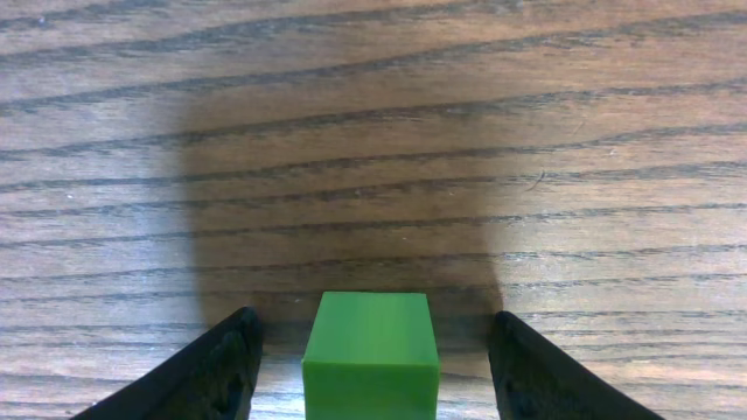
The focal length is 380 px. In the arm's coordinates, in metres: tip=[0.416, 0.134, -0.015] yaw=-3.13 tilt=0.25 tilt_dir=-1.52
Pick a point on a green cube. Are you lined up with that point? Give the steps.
Green cube: pixel (371, 368)
Spot straight below the gripper: (372, 331)
Offset right in the image ≈ 0.000 m
Offset up in the image ≈ 0.009 m (measured in the arm's xy plane; from this camera angle, the point appears below the landing spot)
Image right, in the arm's axes = (cos(yaw), sin(yaw)) = (cos(-3.13), sin(-3.13)) = (-1.000, -0.012)
Image up, in the arm's axes = (-sin(yaw), cos(yaw)) = (0.012, -1.000)
Move = offset right · image right + offset up · image up = 0.000 · (-1.000, -0.012) + 0.009 · (0.012, -1.000) = (0.000, -0.009) m
Goal = tip + move = (0.416, 0.134) + (0.000, -0.009) = (0.416, 0.125) m
Length of the move = √(0.000² + (-0.009)²) = 0.009 m
Lined up (within 0.02 m)? 0.009 < 0.02, so yes
